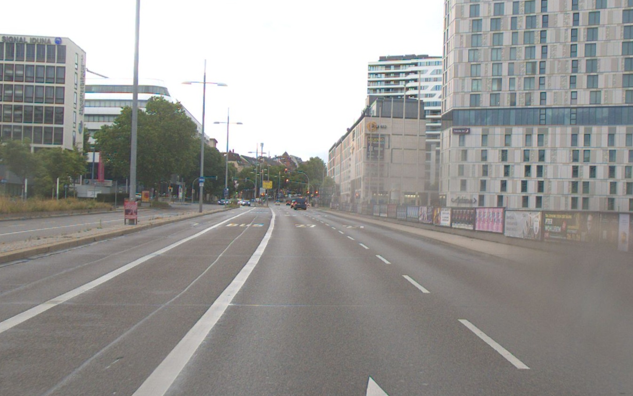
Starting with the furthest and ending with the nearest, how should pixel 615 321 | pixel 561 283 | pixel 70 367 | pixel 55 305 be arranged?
pixel 561 283, pixel 55 305, pixel 615 321, pixel 70 367

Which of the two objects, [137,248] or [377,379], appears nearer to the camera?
[377,379]

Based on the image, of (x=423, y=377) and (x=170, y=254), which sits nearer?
(x=423, y=377)

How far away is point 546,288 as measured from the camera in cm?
1380

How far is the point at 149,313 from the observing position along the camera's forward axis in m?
10.5

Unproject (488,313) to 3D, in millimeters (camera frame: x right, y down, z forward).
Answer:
(2398, 1529, 10553)

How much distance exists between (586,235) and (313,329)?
42.9ft

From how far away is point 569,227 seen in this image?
69.1ft

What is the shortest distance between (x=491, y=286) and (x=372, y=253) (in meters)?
8.21

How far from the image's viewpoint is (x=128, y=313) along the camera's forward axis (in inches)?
404

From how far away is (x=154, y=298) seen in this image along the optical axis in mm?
11929

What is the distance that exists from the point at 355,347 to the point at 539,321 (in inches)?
122

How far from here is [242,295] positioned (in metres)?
12.2

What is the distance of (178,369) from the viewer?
22.9 feet

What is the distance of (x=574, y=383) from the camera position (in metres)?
6.52

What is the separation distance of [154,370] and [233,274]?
28.3ft

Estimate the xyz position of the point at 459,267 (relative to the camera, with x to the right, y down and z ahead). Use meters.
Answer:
(3.34, 1.55, 17.73)

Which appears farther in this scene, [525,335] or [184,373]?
[525,335]

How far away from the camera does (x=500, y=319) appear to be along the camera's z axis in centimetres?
994

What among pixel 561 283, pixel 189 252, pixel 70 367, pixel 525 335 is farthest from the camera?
pixel 189 252

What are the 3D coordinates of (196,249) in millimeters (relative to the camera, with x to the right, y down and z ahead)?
(-3561, 1472, 22722)

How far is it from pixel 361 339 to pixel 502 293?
4.96m

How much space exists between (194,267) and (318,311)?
7.08 meters
